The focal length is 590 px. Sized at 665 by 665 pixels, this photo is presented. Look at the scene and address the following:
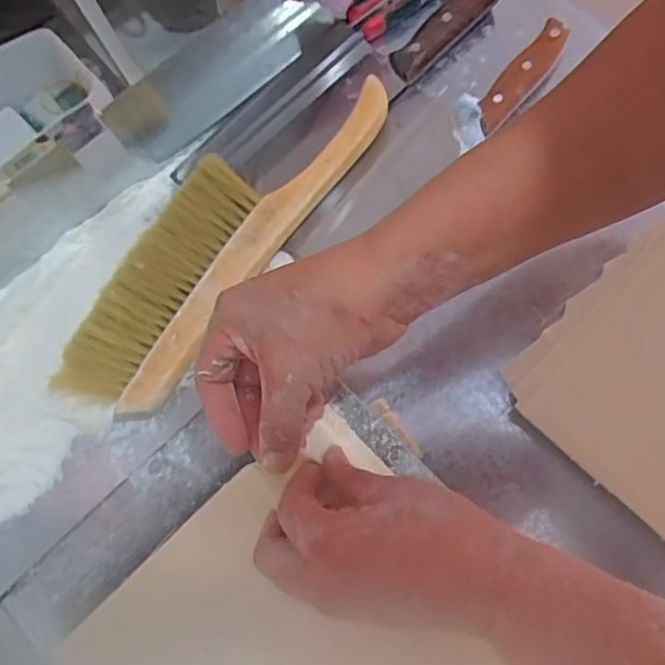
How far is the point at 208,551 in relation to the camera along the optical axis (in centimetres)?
37.3

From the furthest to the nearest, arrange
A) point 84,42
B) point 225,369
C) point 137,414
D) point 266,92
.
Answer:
point 84,42 > point 266,92 > point 137,414 > point 225,369

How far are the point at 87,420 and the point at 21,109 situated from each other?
0.827ft

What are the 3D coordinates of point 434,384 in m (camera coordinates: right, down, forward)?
(0.080, 0.041, 0.455)

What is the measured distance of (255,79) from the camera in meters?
0.552

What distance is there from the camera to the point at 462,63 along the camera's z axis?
553 millimetres

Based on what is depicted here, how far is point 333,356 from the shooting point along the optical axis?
30.4cm

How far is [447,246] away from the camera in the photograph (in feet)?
0.980

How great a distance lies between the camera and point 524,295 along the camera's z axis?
18.37 inches

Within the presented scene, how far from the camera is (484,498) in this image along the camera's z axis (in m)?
0.421

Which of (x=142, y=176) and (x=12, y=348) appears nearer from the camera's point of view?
(x=12, y=348)

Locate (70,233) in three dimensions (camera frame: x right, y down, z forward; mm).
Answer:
(-214, -80, 514)

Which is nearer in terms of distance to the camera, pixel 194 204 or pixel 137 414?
pixel 137 414

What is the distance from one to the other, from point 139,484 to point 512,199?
0.301 metres

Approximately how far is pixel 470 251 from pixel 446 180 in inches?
1.51

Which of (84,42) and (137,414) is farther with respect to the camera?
(84,42)

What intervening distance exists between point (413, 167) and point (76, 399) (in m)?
0.332

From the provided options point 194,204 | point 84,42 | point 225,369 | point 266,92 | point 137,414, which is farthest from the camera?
point 84,42

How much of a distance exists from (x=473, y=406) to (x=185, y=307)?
0.778ft

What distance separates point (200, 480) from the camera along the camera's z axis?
40.2 cm

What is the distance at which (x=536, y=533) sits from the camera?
0.408 meters

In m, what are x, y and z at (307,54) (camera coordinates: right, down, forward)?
(-0.021, -0.248, 0.558)

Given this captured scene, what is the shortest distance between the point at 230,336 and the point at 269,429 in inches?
2.18
